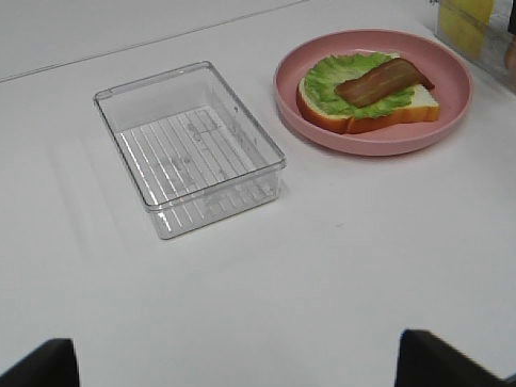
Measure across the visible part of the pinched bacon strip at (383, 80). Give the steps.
Actual span ≈ 9.3 cm
Edges: (337, 93), (420, 71)
Apparent span = √((420 − 337)² + (93 − 71)²) = 86 px
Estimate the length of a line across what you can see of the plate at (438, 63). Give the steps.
Actual span ≈ 20.4 cm
Edges: (275, 92), (471, 92)
Apparent span = 471 − 275 = 196 px
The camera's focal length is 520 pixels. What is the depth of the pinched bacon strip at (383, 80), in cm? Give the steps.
Distance = focal length × actual span / apparent span = 520 × 9.3 / 86 = 56.2 cm
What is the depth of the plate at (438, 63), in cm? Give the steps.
Distance = focal length × actual span / apparent span = 520 × 20.4 / 196 = 54.1 cm
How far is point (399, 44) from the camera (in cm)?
62.6
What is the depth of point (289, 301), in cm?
42.5
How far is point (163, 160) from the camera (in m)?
0.548
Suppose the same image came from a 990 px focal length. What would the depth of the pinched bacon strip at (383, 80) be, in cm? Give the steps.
Distance = focal length × actual span / apparent span = 990 × 9.3 / 86 = 107.1 cm
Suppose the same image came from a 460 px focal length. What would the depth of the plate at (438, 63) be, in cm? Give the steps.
Distance = focal length × actual span / apparent span = 460 × 20.4 / 196 = 47.9 cm
